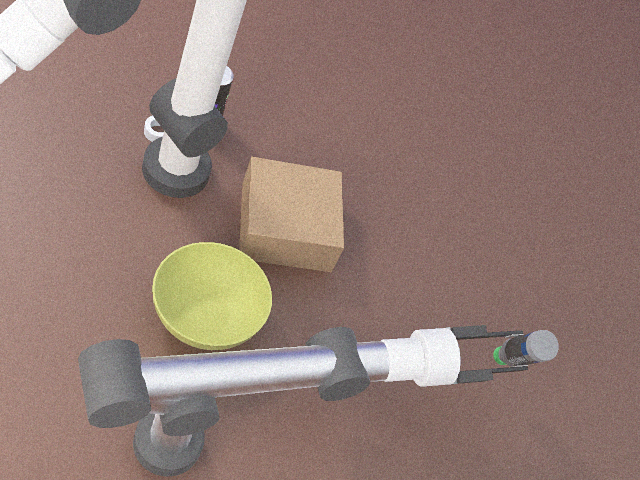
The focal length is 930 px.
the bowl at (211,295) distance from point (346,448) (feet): 1.1
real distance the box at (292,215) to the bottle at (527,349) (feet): 1.4
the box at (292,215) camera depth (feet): 5.1
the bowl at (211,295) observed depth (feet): 4.9
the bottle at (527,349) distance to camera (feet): 4.5
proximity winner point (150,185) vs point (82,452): point (82,452)
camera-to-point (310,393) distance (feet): 4.8
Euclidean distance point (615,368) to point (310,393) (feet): 1.9
